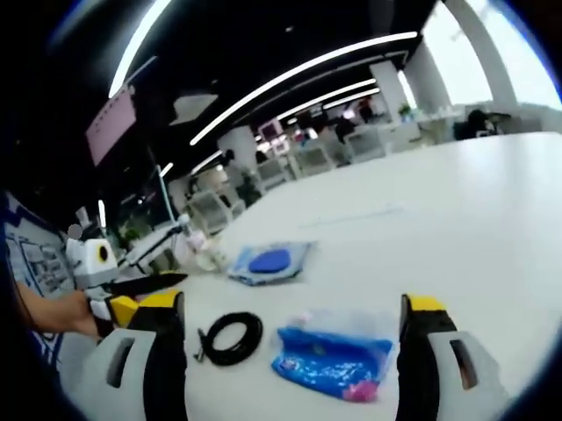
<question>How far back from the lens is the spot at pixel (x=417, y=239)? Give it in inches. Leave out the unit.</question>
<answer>10.8</answer>
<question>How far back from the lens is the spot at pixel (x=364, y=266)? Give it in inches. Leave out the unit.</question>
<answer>11.3</answer>
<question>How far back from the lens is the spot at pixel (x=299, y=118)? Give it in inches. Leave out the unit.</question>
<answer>125.3</answer>
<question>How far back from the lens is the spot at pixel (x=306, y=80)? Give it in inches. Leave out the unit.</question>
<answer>163.2</answer>
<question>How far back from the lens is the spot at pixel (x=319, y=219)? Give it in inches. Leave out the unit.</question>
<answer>20.7</answer>
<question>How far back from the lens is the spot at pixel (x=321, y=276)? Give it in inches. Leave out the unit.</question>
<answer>12.2</answer>
